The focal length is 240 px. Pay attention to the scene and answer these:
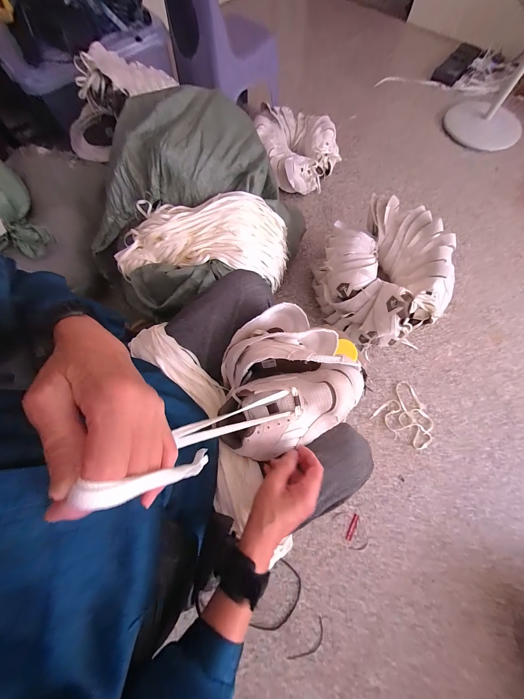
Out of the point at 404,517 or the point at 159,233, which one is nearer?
the point at 159,233

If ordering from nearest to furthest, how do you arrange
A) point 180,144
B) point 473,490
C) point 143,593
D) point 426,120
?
point 143,593, point 180,144, point 473,490, point 426,120

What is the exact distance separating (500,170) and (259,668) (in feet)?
6.989

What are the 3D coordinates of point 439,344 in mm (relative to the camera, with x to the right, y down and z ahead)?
(650, -19, 884)

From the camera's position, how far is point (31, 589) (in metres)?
0.166

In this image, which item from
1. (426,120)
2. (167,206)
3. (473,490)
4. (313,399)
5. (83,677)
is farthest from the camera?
(426,120)

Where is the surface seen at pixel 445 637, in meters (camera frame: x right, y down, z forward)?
(0.482, 0.755, 0.632)

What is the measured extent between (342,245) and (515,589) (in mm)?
1063

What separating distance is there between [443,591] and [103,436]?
99.9 cm

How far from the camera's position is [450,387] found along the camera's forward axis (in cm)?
83.7

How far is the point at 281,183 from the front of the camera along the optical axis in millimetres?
1097

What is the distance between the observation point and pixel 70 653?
17.2 cm

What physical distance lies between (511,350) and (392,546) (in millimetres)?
792

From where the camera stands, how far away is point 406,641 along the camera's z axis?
629mm

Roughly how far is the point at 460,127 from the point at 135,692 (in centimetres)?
200.6

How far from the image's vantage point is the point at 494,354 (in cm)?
87.1

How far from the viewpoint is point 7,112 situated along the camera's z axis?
104.6 centimetres

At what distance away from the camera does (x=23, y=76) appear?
0.932 meters

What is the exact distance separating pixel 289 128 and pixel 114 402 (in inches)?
54.80

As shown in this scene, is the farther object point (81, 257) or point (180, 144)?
point (81, 257)

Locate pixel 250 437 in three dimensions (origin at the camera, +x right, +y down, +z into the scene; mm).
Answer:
(-18, 133, 367)

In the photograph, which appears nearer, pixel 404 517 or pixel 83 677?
pixel 83 677

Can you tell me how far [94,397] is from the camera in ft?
0.448
